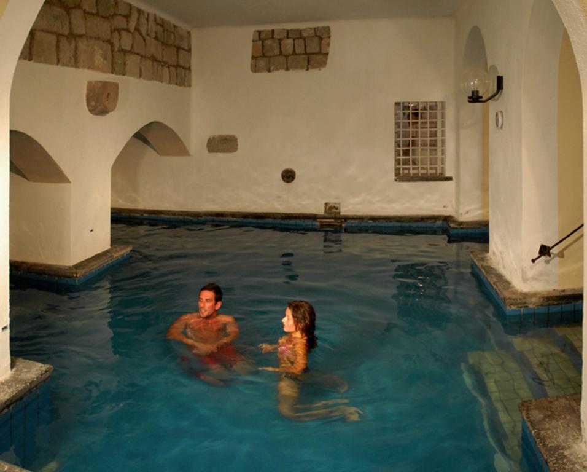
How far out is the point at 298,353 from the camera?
16.3 ft

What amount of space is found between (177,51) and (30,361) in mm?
8101

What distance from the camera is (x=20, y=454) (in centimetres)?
376

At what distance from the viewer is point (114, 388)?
4707mm

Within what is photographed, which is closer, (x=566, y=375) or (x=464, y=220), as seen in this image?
(x=566, y=375)

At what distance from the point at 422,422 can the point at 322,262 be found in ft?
15.6

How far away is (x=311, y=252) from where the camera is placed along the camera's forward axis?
9.48 meters

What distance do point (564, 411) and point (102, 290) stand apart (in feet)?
16.6

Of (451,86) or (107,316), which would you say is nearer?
(107,316)

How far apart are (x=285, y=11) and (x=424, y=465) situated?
880 centimetres

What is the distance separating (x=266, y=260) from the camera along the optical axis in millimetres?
8906

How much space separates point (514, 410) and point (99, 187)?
588cm

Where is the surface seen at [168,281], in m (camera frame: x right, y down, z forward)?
(-1.38, 0.51, 7.70)

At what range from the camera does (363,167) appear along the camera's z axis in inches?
472

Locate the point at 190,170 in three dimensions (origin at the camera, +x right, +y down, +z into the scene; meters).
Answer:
(-1.88, -1.19, 12.62)

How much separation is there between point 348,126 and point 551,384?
25.9 feet

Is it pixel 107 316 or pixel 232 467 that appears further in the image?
pixel 107 316

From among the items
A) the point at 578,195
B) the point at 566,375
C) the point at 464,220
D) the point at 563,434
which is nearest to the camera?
the point at 563,434

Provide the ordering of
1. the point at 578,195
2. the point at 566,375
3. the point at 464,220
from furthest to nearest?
the point at 464,220 > the point at 578,195 > the point at 566,375

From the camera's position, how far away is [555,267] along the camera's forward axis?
629 centimetres

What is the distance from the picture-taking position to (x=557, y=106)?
612 centimetres

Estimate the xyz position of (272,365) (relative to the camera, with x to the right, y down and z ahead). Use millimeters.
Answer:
(-154, 946, 5066)

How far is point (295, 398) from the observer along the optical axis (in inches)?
176
